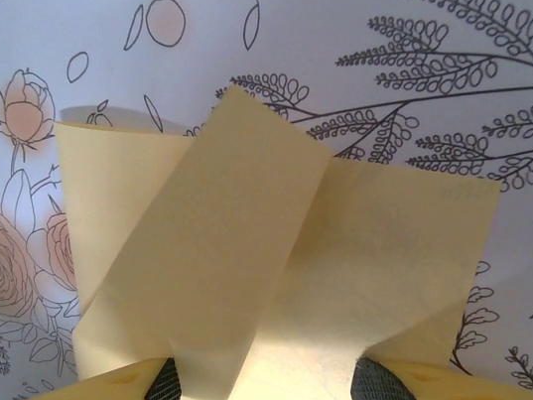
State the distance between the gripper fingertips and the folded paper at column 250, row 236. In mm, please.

35

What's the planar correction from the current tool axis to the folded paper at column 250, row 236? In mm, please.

6 to the left, 34 up

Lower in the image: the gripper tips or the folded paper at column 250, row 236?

the gripper tips

